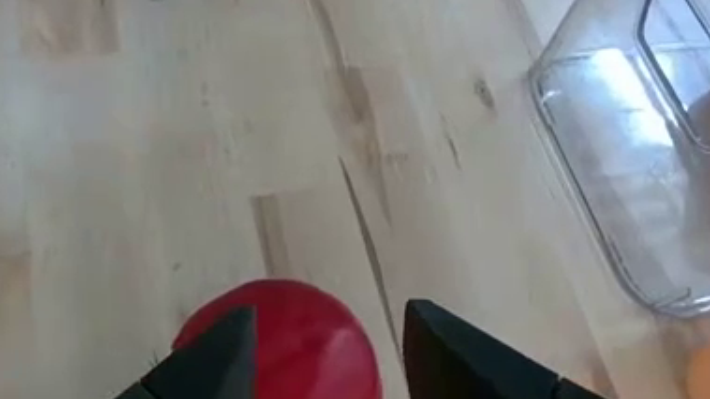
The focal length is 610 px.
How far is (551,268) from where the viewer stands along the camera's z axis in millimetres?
276

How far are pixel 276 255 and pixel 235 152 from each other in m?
0.050

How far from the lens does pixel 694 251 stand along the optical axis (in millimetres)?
302

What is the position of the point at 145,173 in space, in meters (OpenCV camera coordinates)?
(-0.087, -0.011, 0.244)

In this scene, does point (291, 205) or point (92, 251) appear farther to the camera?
point (291, 205)

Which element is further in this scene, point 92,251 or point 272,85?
point 272,85

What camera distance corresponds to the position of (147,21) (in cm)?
28.1

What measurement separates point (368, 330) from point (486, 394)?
16.7cm

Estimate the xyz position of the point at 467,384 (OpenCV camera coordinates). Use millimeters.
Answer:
(14, 24, 79)

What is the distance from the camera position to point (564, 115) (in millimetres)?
321

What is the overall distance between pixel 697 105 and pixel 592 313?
9.3 cm

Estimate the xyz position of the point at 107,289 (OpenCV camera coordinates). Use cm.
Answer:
(-9.2, 3.3, 21.7)

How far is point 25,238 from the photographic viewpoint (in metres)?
0.217

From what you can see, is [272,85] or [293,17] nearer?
[272,85]

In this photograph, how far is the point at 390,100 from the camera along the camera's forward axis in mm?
297

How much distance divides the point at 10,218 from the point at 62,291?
37 millimetres

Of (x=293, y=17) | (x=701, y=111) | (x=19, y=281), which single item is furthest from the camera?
(x=293, y=17)

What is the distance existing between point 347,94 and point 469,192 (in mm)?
72

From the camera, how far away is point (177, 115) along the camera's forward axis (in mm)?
261

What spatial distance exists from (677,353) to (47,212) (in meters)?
0.268

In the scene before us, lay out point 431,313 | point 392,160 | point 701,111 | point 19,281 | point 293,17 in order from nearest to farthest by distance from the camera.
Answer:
point 431,313 < point 19,281 < point 701,111 < point 392,160 < point 293,17

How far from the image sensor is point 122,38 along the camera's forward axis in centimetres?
27.3

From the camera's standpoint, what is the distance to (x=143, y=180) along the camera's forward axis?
24.2 centimetres
